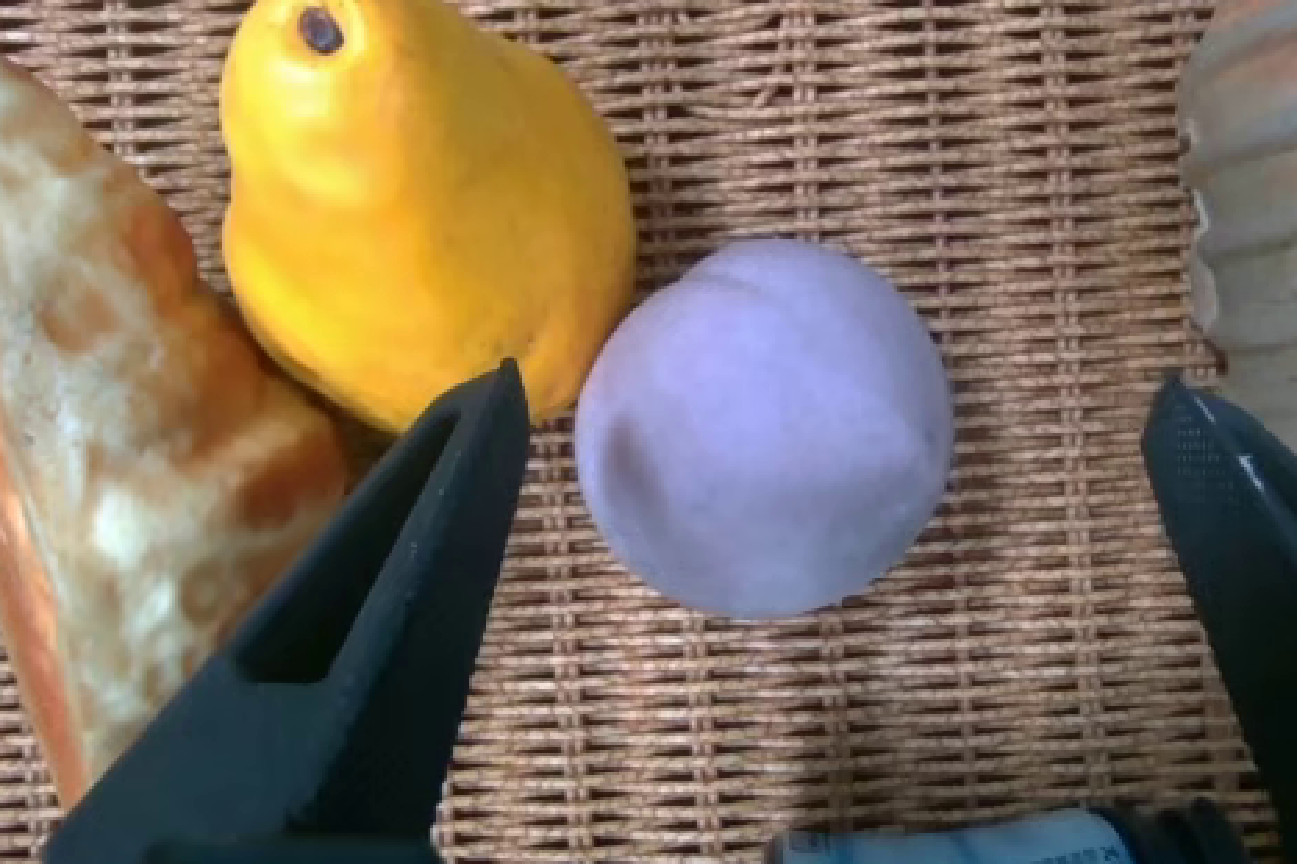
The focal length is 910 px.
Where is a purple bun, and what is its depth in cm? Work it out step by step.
Location: (762, 426)
Edge pixels: (615, 548), (920, 320)
Size in pixels = √((920 - 615)² + (548 - 320)²) = 381 px
True size ≈ 6.6 cm
Depth = focal length × true size / size in pixels = 910 × 6.6 / 381 = 15.8 cm
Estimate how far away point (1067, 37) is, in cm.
19.9
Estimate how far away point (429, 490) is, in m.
0.105
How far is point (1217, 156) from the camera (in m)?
0.174
